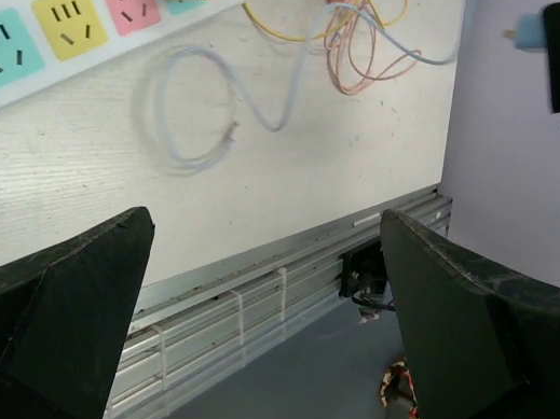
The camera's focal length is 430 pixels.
Q: Should the gripper move to the right or to the left in order to pull away from the white power strip?
a: right
b: left
A: a
Q: Assess: does a 9.4 cm forward motion of the gripper leave the fingertips short of the white power strip?
a: Yes
b: No
A: a
